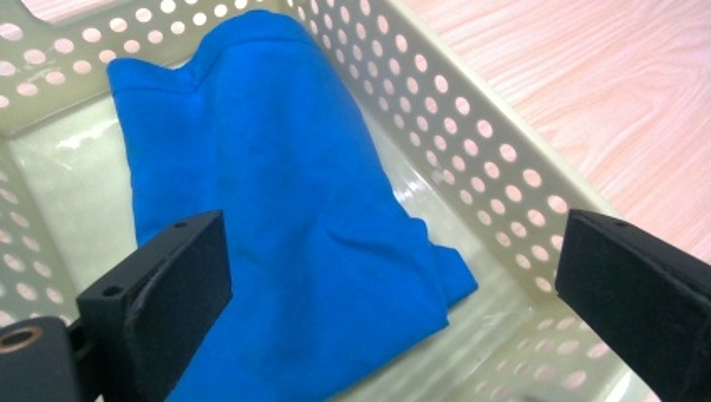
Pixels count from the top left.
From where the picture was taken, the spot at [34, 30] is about 18.4 centimetres away.
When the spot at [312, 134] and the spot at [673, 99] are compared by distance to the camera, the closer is the spot at [312, 134].
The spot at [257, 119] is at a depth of 19.5 centimetres.
